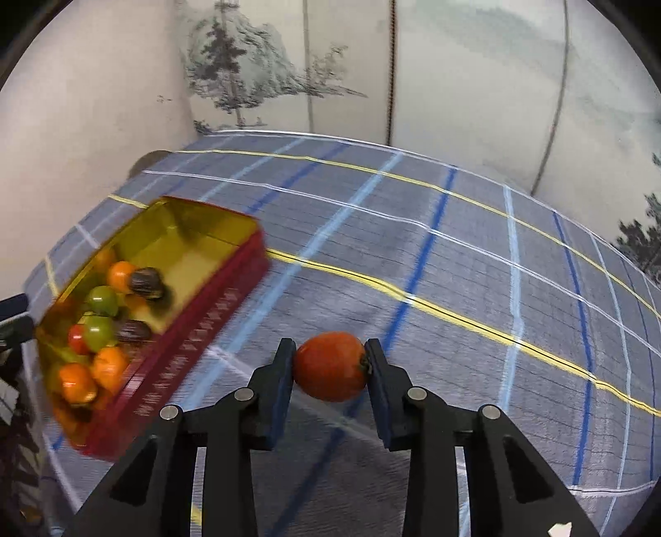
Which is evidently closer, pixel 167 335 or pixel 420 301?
pixel 167 335

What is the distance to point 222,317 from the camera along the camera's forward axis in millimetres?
182

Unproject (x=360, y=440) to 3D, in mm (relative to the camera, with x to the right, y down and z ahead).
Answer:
(20, 98, 133)

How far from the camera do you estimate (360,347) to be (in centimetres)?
10.8

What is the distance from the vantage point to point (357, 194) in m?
0.313

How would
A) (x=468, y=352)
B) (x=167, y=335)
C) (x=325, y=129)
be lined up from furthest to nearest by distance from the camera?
(x=325, y=129)
(x=468, y=352)
(x=167, y=335)

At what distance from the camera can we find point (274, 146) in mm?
455

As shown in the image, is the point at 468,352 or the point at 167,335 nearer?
the point at 167,335

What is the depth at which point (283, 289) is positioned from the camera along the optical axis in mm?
214

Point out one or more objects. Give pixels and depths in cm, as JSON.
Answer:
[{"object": "blue-grey plaid tablecloth", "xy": [475, 289], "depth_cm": 20.6}, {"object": "tin", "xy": [231, 298], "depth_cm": 18.6}, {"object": "red-orange tomato", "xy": [330, 366], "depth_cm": 9.9}]

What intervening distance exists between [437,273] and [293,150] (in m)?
0.361

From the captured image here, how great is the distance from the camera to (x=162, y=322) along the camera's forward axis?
0.191 m

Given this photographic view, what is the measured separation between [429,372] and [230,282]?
15.8 centimetres

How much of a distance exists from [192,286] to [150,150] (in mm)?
1701

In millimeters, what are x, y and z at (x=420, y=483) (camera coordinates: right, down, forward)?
(22, 48, 43)

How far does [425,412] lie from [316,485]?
0.330ft

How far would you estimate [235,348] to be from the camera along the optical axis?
0.178 m

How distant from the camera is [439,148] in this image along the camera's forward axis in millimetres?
650
